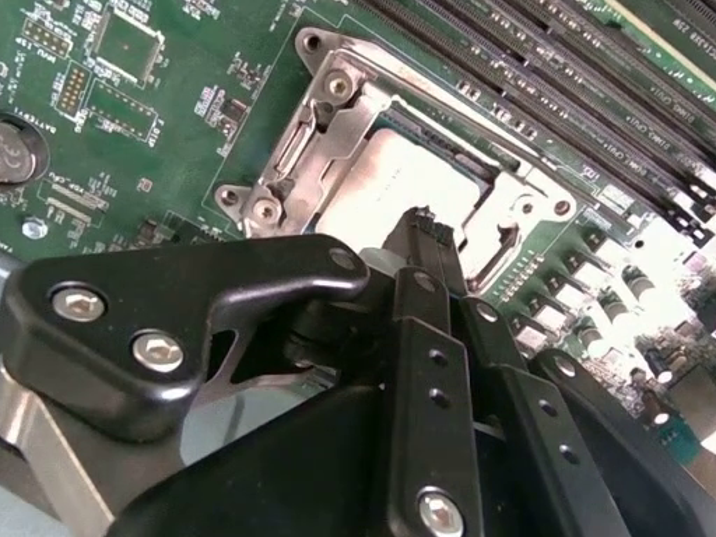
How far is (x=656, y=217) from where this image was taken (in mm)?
181

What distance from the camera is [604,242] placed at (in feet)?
0.588

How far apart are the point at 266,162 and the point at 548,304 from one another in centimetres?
10.8

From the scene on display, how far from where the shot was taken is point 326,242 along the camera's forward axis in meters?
0.125

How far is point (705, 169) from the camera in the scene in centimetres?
16.6

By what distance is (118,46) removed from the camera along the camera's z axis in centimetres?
16.3

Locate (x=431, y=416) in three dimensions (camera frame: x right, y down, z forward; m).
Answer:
(0.011, 0.021, 0.080)

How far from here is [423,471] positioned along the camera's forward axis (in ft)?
0.226

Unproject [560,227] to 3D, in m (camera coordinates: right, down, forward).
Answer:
(0.068, -0.014, 0.185)

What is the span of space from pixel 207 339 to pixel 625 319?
0.528 ft

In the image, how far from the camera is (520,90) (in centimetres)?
16.1

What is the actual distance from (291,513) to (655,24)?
0.524ft

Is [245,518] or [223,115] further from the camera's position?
[223,115]

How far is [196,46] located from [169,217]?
5.7 centimetres

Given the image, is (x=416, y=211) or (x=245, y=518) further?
(x=416, y=211)

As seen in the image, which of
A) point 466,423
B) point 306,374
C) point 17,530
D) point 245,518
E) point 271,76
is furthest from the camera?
point 271,76

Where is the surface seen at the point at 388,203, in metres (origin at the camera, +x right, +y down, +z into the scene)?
(0.009, -0.020, 0.174)

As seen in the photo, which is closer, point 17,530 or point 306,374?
point 306,374

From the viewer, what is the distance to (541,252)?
0.189 meters

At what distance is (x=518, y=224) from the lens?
0.179 metres

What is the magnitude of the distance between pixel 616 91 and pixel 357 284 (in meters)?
0.103

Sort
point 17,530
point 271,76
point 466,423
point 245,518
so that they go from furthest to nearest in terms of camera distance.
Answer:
point 271,76
point 17,530
point 466,423
point 245,518

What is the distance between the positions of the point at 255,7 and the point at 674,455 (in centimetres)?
22.9
